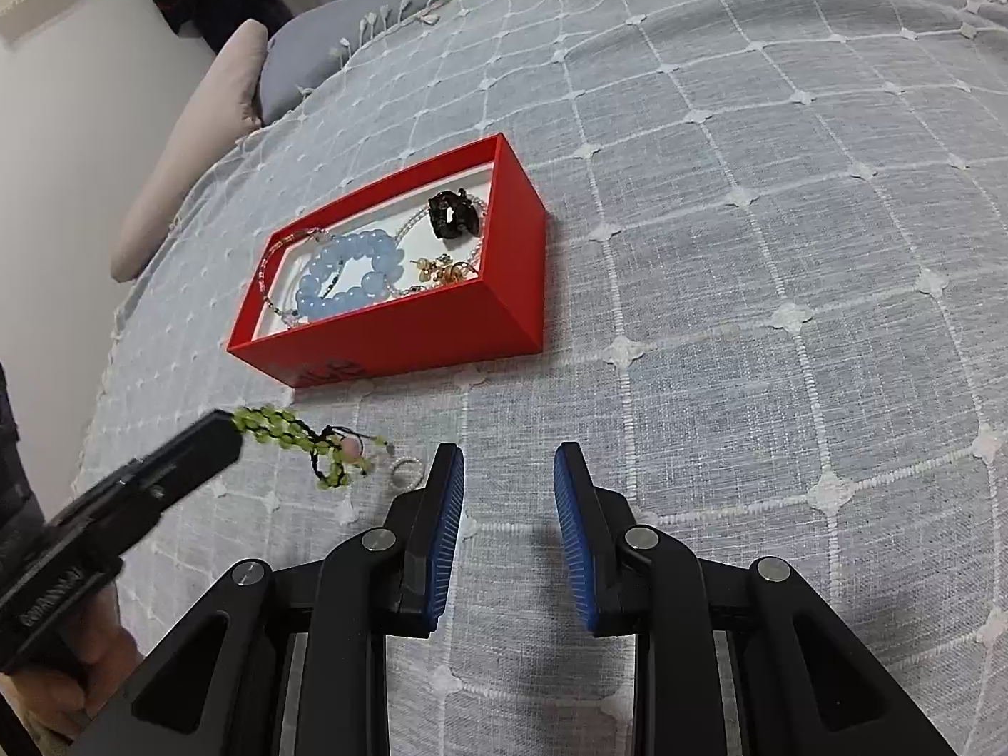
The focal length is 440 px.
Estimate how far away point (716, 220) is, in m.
0.185
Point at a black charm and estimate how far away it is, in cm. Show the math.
Pixel: (454, 213)
Opposite edges: (451, 190), (456, 238)
Size in the image = √((456 − 451)² + (238 − 190)²) = 48 px
Actual size ≈ 2.3 cm
Depth = focal length × actual size / size in the image = 440 × 2.3 / 48 = 21.1 cm
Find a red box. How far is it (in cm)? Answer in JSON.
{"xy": [486, 316], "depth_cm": 17.4}
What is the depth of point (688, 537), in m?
0.133
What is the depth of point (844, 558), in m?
0.103
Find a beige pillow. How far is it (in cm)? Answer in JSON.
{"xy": [216, 116], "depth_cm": 65.3}
